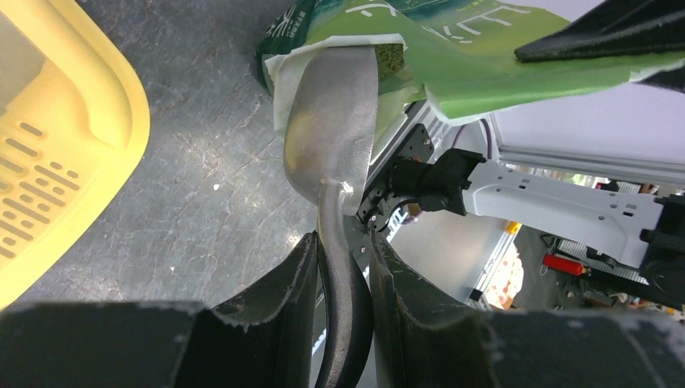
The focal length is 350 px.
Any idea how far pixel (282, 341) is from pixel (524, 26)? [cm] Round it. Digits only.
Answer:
24
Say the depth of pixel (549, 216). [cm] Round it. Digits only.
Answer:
40
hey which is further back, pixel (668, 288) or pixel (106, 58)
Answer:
pixel (668, 288)
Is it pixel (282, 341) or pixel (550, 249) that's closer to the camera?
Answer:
pixel (282, 341)
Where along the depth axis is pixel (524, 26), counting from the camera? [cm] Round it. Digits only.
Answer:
22
